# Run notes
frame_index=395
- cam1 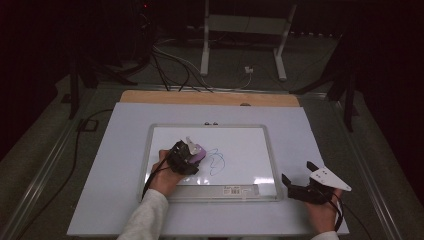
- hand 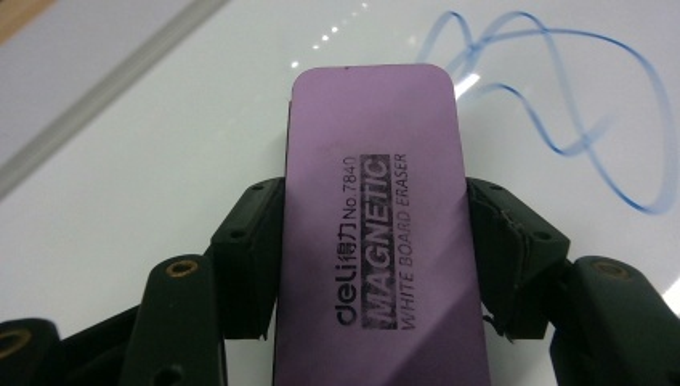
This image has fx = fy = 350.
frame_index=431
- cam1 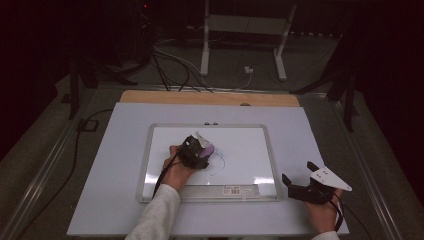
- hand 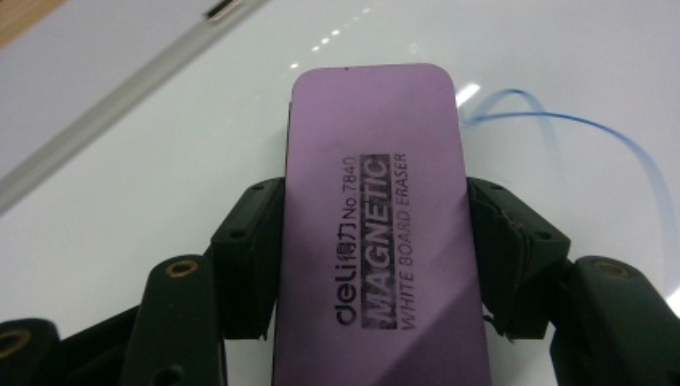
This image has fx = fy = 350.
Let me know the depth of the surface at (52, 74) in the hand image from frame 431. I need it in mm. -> 197
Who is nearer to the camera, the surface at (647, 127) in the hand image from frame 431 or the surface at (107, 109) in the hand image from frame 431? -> surface at (647, 127) in the hand image from frame 431
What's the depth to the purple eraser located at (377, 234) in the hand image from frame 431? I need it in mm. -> 80
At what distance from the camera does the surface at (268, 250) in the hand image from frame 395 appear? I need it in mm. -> 75
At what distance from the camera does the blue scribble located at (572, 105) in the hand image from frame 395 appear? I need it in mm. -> 123
